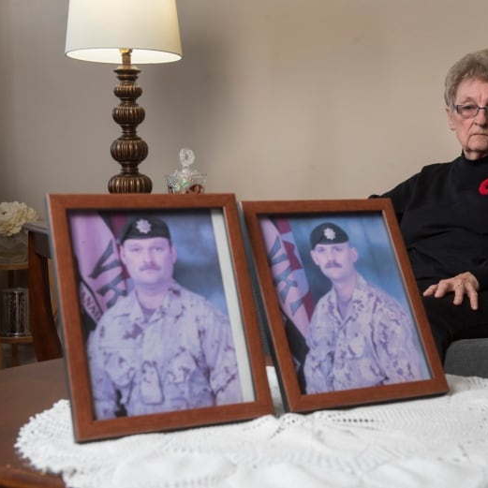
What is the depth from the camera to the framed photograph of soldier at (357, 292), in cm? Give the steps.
Opposite edges: (321, 199), (365, 405)
Actual size parallel to the image plane ≈ 25.7 cm
Apparent size = √((365 − 321)² + (405 − 199)²) = 211 px
Focal length ≈ 870 px
Depth = focal length × actual size / apparent size = 870 × 25.7 / 211 = 106.0 cm
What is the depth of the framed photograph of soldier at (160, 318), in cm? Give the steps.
Opposite edges: (141, 193), (173, 430)
Actual size parallel to the image plane ≈ 26.4 cm
Apparent size = √((173 − 141)² + (430 − 193)²) = 239 px
Depth = focal length × actual size / apparent size = 870 × 26.4 / 239 = 96.1 cm
